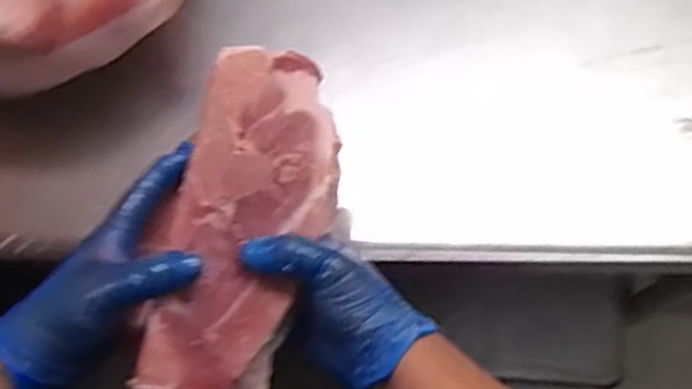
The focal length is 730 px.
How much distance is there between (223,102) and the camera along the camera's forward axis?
461 mm

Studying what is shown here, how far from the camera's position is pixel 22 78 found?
1.946 feet

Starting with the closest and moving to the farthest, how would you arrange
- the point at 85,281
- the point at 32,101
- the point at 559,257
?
1. the point at 85,281
2. the point at 559,257
3. the point at 32,101

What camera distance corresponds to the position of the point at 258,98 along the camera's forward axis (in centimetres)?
47.2

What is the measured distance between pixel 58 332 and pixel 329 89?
1.077 feet

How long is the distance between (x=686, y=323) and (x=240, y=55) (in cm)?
119.8

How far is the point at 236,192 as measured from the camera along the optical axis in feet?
1.523

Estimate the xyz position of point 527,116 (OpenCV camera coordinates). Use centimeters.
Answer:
(16.6, -7.1, 66.8)

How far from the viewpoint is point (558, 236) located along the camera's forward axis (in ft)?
2.146

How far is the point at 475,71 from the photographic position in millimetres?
673

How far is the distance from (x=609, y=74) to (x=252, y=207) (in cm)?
37.5

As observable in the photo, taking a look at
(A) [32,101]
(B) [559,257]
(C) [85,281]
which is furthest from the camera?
(A) [32,101]

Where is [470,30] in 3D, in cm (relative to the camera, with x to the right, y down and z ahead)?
(11.6, -15.2, 68.1)

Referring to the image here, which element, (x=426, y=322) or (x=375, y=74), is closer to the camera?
(x=426, y=322)

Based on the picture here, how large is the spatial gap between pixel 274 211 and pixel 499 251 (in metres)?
0.210

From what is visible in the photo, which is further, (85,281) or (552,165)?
(552,165)

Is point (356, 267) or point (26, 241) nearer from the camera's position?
point (356, 267)

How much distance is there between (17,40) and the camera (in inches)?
20.83

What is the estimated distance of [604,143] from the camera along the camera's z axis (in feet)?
2.144

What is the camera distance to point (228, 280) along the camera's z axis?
0.459 m

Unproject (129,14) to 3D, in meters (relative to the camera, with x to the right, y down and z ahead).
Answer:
(-0.166, -0.138, 0.567)

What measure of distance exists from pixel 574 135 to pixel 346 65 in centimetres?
21.7

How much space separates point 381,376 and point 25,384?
208 millimetres
